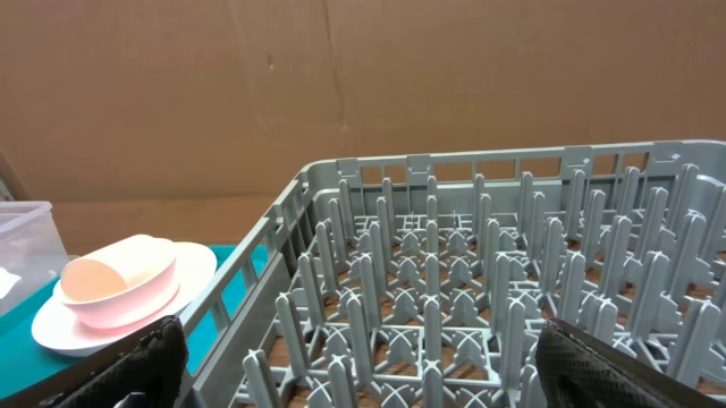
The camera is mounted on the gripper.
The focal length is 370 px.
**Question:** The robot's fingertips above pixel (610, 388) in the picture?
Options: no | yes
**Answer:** yes

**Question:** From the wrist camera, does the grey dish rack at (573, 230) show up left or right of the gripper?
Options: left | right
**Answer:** right

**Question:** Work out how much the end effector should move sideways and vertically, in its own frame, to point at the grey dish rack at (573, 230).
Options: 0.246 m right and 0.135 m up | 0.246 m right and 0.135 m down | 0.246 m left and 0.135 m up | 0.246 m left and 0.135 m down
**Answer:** 0.246 m right and 0.135 m down

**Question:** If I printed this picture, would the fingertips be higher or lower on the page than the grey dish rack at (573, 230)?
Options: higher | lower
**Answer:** lower

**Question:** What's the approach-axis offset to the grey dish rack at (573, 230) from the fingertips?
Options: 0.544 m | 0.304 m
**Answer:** 0.304 m

